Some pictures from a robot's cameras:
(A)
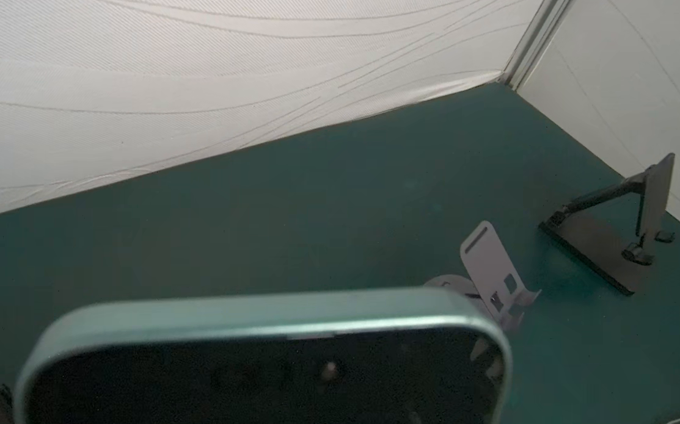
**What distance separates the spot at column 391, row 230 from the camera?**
About 52.3 cm

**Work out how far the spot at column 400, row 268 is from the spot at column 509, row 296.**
About 11.2 cm

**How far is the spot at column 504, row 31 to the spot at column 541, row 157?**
About 20.7 cm

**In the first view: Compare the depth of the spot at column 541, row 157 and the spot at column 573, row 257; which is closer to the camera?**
The spot at column 573, row 257

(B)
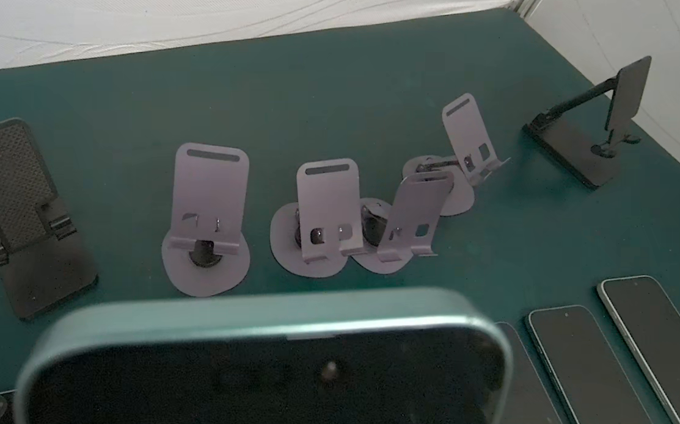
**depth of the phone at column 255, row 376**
About 5.5 cm

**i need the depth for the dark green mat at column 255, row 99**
About 52.3 cm

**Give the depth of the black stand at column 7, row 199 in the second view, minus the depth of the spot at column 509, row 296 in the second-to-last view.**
-15.1 cm

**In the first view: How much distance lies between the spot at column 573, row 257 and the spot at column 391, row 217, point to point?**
About 22.0 cm

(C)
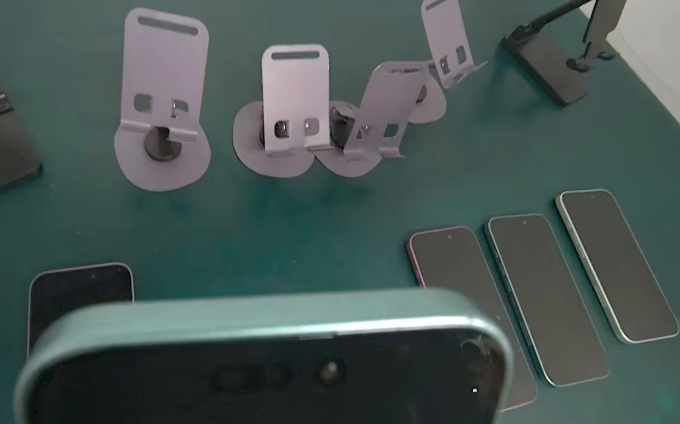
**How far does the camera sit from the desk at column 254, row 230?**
About 35.3 cm

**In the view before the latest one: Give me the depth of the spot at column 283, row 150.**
About 48.9 cm

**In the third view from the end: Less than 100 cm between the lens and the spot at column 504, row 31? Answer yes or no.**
Yes

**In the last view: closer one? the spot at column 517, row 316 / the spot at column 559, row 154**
The spot at column 517, row 316

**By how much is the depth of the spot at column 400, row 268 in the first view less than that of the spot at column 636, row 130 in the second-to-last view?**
19.6 cm

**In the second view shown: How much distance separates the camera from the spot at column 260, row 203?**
About 43.8 cm

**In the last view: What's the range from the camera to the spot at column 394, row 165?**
About 44.2 cm

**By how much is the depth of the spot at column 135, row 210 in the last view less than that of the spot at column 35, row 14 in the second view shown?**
10.6 cm

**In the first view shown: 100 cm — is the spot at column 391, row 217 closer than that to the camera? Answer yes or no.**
Yes

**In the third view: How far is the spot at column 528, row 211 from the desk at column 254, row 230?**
About 29.6 cm

